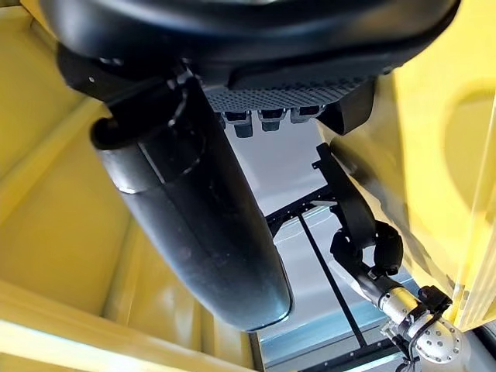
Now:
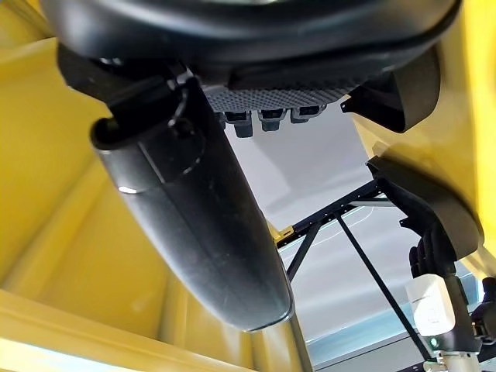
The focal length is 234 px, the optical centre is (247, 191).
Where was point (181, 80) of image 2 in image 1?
on the gripper
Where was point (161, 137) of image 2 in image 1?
on the gripper
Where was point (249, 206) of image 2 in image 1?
on the gripper
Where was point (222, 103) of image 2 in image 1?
on the gripper
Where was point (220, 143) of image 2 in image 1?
on the gripper
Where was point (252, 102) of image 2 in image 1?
on the gripper
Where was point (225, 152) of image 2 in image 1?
on the gripper
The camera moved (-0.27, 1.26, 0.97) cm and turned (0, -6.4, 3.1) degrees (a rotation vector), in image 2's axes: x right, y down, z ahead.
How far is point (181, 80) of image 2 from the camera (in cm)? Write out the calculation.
In image 1: it moves with the camera, so can't triangulate
Depth by eye ≈ 5.1 cm
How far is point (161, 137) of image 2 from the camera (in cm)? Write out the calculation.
In image 1: it moves with the camera, so can't triangulate
Depth by eye ≈ 5.0 cm
